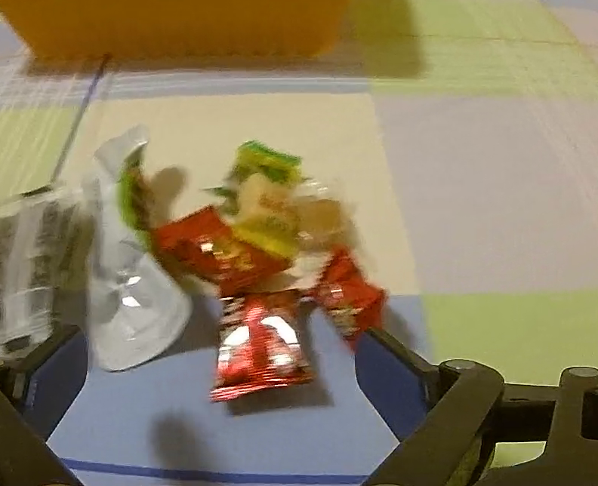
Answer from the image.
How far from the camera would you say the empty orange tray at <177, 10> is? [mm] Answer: 320mm.
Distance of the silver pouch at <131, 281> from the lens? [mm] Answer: 212mm.
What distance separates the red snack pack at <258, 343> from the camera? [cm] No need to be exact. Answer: 19cm.
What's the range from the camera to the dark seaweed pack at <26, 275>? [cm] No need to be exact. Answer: 20cm.
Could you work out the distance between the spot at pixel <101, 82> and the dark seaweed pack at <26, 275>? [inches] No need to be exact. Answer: 7in.
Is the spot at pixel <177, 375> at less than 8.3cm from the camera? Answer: No.
